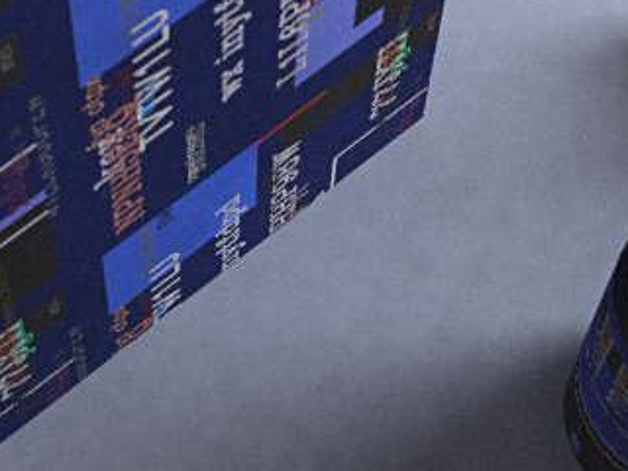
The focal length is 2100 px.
**Question:** Camera distance of the box at pixel 97,8 (cm)? Leave out the unit.
**Answer:** 51.5

**Question:** Tell me the distance from the camera to point 605,52. [cm] Leave out the unit.
**Answer:** 77.4

**Question:** Tell me the distance from the viewpoint to point 593,409. [cm] Leave out the unit.
**Answer:** 66.6

